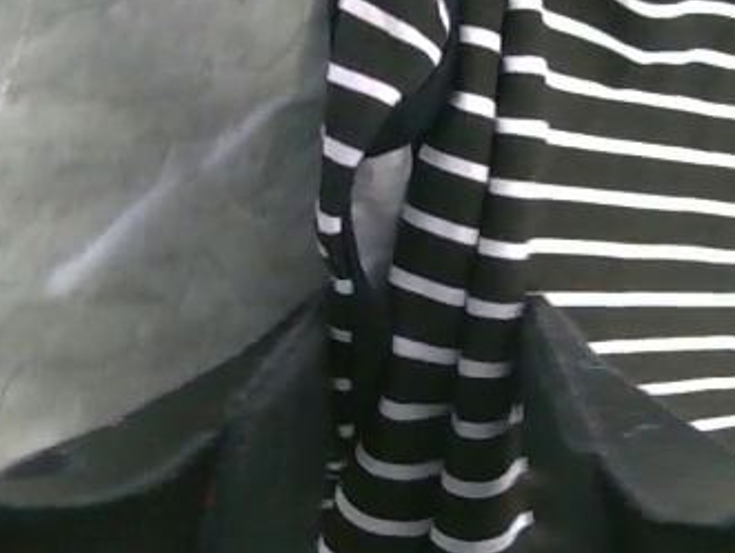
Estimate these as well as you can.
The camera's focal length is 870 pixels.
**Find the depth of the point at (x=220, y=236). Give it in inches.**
5.6 inches

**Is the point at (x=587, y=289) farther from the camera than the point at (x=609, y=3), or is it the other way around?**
The point at (x=587, y=289)

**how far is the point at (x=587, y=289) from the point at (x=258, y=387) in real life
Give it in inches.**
3.6 inches

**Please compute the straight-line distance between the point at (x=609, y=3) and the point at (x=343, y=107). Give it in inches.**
2.1 inches

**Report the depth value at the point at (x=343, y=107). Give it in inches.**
5.3 inches

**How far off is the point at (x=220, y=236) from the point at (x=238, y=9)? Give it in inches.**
1.4 inches

